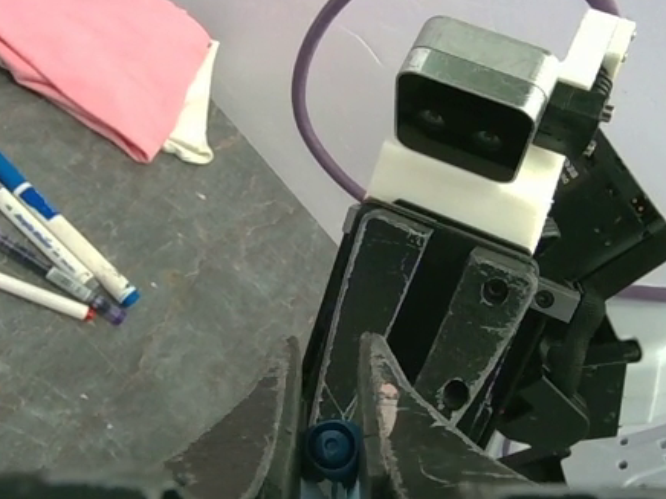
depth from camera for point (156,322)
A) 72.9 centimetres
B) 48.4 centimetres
B
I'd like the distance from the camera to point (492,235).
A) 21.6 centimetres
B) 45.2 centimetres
A
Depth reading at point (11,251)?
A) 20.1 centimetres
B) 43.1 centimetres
B
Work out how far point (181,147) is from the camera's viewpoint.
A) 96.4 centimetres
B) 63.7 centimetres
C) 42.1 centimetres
B
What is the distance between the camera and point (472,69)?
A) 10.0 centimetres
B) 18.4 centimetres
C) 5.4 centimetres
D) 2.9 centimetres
B
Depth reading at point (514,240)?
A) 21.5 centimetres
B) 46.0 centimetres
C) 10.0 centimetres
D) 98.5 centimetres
A
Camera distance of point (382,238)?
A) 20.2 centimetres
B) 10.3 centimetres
A
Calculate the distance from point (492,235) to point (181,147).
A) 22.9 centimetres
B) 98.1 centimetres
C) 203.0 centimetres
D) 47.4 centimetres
D
